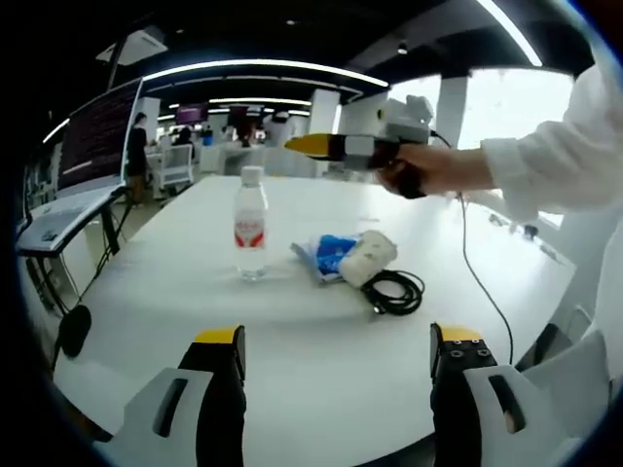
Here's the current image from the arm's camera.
Could you figure out which of the blue packet at (329, 255) and the rolled white cloth at (367, 261) is farther away? -> The blue packet
Which is the far one, the surface at (226, 324) or the surface at (486, 125)? -> The surface at (486, 125)
Say the depth of the surface at (459, 289). -> 36.9 cm
